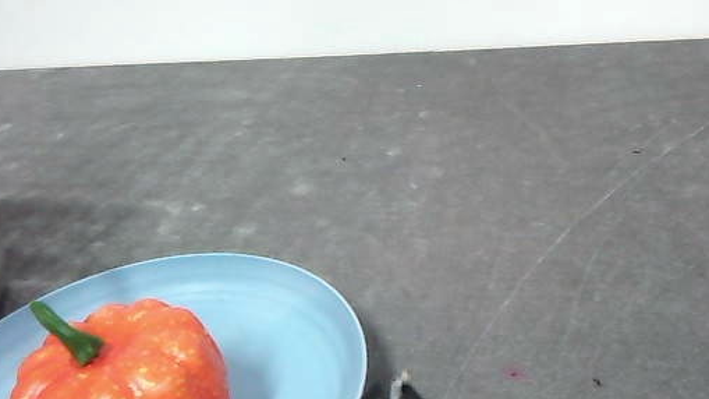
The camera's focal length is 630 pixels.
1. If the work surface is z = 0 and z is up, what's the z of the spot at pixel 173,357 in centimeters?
It's 5.6 cm up.
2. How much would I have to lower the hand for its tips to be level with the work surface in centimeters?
The tips are 11.4 cm up.
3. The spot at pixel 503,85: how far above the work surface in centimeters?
Its height is 0.0 cm.
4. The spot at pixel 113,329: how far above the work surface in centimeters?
Its height is 5.8 cm.
